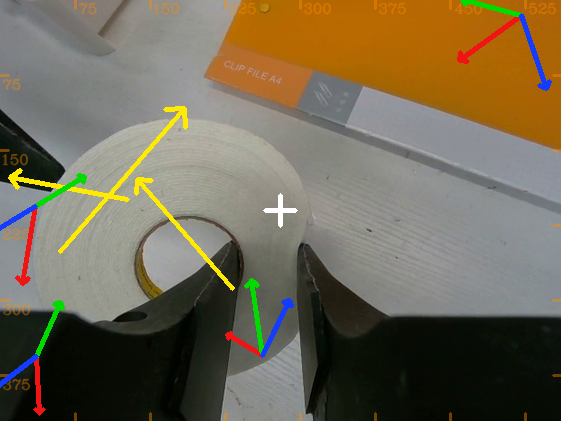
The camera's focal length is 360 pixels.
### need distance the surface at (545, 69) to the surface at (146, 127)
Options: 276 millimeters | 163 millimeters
276 millimeters

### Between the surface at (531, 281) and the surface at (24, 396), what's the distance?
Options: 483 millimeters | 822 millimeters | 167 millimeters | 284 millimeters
284 millimeters

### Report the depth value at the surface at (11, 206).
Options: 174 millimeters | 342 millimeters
342 millimeters

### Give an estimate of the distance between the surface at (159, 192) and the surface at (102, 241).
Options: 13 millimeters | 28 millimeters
28 millimeters

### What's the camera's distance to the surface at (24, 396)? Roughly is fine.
30 millimeters

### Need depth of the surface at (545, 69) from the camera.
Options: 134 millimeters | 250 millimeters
250 millimeters

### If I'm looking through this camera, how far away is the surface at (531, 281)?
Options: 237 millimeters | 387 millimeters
237 millimeters

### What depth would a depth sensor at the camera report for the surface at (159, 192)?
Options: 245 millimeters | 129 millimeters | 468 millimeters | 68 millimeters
129 millimeters

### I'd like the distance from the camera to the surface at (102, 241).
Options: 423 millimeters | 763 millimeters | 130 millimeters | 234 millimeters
130 millimeters

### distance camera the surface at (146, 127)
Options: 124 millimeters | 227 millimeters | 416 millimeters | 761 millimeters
124 millimeters

